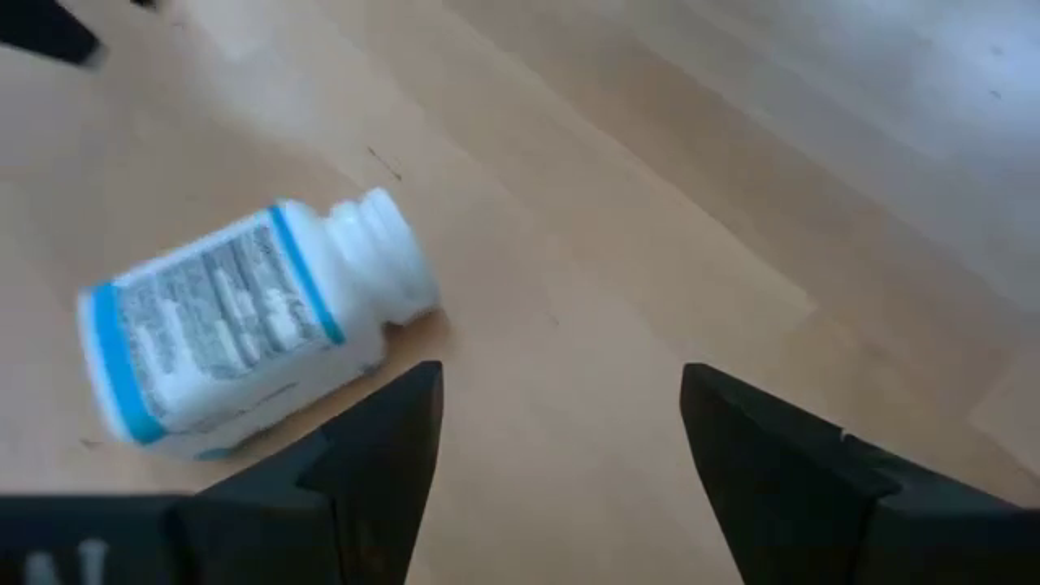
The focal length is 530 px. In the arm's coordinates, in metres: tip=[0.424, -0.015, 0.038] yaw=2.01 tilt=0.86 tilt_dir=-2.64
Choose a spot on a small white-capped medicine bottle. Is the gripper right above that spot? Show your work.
Small white-capped medicine bottle: pixel (233, 330)
Spot straight below the gripper: (565, 438)
Offset right in the image ~ -0.079 m
Offset up in the image ~ 0.017 m
Image right, in the arm's axes = (cos(yaw), sin(yaw)) = (cos(2.01), sin(2.01)) = (-0.425, 0.905)
Image up, in the arm's axes = (-sin(yaw), cos(yaw)) = (-0.905, -0.425)
Move = offset right * image right + offset up * image up = -0.079 * (-0.425, 0.905) + 0.017 * (-0.905, -0.425) = (0.018, -0.079) m
New position = tip + move = (0.424, -0.015) + (0.018, -0.079) = (0.442, -0.094) m
Length of the move = sqrt(0.018**2 + (-0.079)**2) = 0.081 m
Lined up (within 0.02 m)? 0.081 >= 0.02, so no
